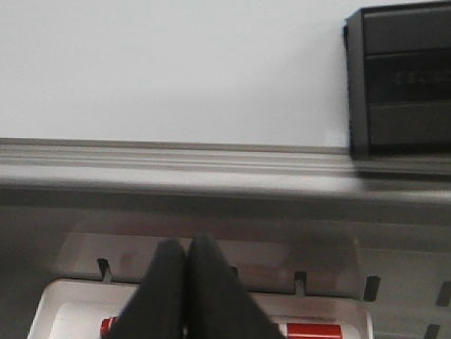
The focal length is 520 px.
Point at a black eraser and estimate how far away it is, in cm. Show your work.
Pixel: (435, 86)
Edge pixels: (433, 2), (441, 152)
Size in pixels = √((441 - 433)² + (152 - 2)²) = 150 px
Real size ≈ 4.8 cm
Depth = focal length · real size / size in pixels = 520 · 4.8 / 150 = 16.6 cm
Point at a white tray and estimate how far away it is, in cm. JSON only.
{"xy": [74, 317], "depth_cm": 33.0}
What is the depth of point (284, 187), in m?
0.196
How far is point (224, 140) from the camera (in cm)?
21.6
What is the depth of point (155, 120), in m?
0.219
